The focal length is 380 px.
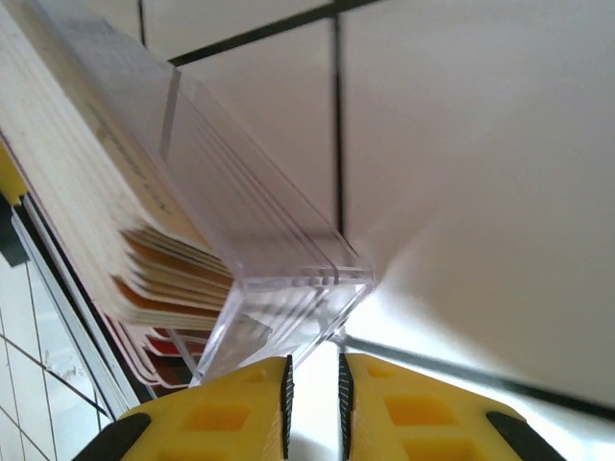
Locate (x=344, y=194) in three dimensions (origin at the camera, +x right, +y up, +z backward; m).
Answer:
(0.011, 0.012, -0.114)

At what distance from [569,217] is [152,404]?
92mm

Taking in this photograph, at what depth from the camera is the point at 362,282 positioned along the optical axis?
112mm

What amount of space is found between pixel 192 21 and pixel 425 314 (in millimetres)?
134

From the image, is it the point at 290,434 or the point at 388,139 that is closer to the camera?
the point at 388,139

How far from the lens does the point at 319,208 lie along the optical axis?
0.395 feet

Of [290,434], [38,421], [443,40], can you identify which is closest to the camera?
[443,40]

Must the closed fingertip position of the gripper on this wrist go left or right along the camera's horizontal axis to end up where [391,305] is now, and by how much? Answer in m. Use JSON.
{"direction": "right", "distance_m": 0.022}

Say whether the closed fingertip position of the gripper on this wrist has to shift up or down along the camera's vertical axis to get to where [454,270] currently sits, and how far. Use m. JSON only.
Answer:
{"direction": "up", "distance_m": 0.025}

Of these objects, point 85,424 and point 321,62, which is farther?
point 85,424

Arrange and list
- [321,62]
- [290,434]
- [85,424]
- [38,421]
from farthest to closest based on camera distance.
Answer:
[38,421] → [85,424] → [290,434] → [321,62]

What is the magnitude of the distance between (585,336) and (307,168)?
8.4 cm

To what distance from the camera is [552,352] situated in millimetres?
87

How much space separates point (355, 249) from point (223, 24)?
3.66 inches

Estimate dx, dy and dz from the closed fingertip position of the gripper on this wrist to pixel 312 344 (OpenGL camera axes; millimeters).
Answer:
(0, -2, -32)

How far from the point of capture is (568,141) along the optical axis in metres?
0.079

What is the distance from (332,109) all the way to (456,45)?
37 mm

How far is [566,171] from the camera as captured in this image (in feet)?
0.262

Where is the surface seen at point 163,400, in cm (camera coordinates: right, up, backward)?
(-2.6, -3.1, -7.0)

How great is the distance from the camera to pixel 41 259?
0.159 m

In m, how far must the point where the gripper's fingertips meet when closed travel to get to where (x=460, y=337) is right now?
0.039

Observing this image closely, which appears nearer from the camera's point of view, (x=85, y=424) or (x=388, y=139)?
(x=388, y=139)

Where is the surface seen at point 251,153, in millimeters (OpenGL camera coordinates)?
(-19, 28, -129)

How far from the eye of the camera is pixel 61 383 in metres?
0.296

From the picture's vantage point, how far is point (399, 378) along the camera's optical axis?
75 millimetres

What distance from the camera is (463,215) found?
0.309ft

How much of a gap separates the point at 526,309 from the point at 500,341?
11mm
